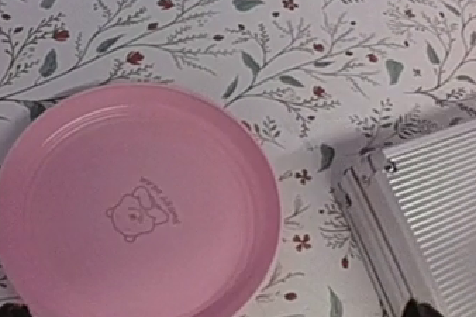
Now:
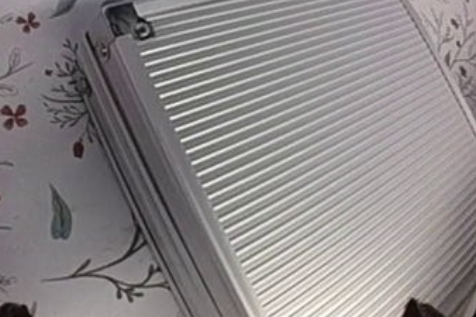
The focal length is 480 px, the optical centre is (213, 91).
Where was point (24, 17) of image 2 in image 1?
[300, 173]
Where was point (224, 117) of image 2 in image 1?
[446, 239]
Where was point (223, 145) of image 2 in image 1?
[446, 257]
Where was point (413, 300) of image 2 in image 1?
on the gripper
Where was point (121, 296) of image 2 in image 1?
out of view
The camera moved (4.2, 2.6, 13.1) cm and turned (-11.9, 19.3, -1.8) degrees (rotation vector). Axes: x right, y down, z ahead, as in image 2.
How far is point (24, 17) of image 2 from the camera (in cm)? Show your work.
Same point in image 1: (300, 173)
Lens distortion: too large to triangulate
Estimated depth ≈ 24.4 cm
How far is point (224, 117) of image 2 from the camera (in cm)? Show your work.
Same point in image 1: (446, 239)
Lens distortion: too large to triangulate
Estimated depth ≈ 19.6 cm
